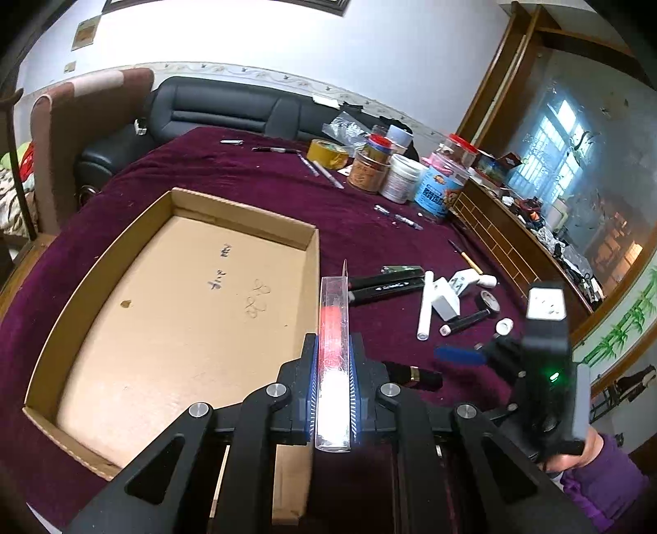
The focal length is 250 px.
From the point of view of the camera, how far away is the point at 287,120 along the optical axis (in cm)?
122.6

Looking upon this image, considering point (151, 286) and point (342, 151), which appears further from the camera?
point (342, 151)

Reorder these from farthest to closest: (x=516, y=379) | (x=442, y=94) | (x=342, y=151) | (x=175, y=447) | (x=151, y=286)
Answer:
(x=442, y=94), (x=342, y=151), (x=151, y=286), (x=516, y=379), (x=175, y=447)

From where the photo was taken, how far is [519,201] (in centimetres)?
103.4

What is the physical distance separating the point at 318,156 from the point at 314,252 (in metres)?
0.42

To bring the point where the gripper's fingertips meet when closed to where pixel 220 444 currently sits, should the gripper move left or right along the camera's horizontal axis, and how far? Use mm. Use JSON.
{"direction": "left", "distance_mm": 36}

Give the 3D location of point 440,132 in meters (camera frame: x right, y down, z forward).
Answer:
(0.864, -1.139, 1.597)

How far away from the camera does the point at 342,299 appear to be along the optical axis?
0.13 metres

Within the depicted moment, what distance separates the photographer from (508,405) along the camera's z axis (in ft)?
0.45

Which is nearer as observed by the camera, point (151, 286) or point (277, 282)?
point (151, 286)

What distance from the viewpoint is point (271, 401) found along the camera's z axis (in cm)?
7.2

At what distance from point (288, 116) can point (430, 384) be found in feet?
4.83

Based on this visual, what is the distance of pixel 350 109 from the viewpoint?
4.421 ft

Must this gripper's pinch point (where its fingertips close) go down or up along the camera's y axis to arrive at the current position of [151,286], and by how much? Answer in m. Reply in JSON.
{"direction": "up", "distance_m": 0.026}

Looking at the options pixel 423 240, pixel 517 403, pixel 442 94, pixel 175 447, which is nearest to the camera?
pixel 175 447

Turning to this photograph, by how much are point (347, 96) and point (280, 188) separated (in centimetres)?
142.6

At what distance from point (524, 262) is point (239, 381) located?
1.19 meters

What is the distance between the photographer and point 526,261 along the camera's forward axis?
0.87 m

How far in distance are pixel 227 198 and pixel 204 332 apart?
236 millimetres

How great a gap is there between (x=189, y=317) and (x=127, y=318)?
0.198 feet

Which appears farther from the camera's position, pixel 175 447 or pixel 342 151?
pixel 342 151

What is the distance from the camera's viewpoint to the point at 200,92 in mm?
1013

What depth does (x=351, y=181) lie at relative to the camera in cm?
54.9

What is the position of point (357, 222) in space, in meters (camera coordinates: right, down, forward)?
(0.048, -0.097, 0.434)

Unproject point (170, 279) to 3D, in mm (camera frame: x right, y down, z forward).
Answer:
(-157, 2, 212)

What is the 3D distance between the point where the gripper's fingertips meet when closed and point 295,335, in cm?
10.1

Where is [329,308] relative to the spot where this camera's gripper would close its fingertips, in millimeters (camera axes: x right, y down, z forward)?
(0, -20, -6)
